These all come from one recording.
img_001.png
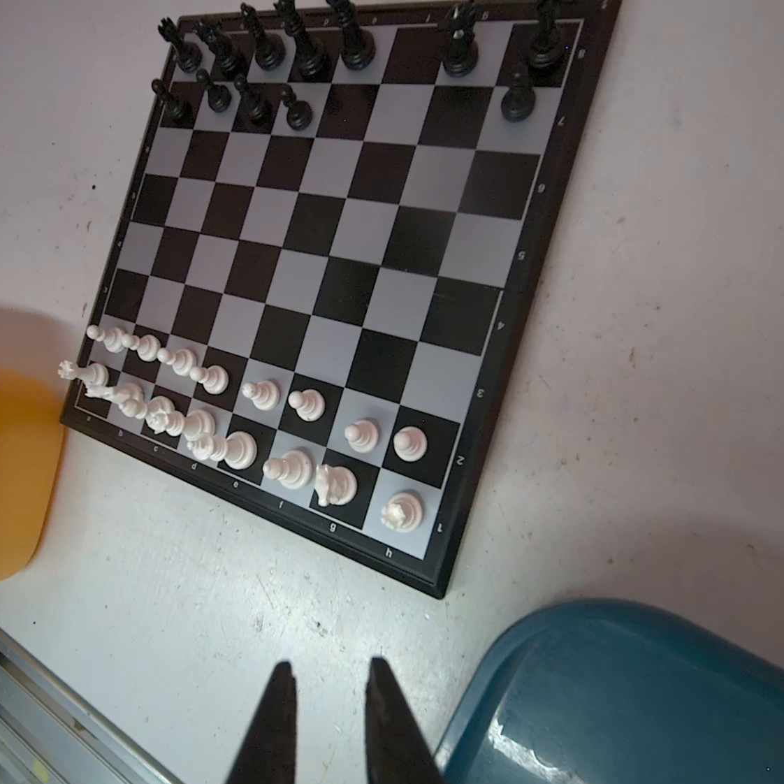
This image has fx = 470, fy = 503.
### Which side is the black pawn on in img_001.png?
left

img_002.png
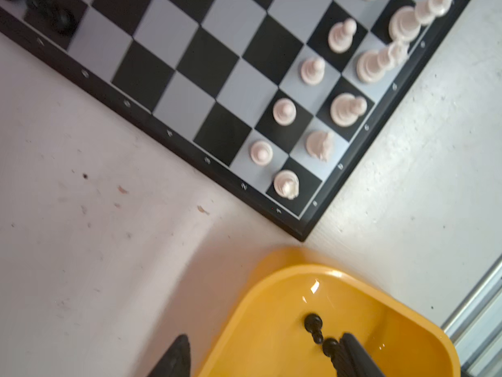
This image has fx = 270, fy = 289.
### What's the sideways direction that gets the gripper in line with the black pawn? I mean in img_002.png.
left

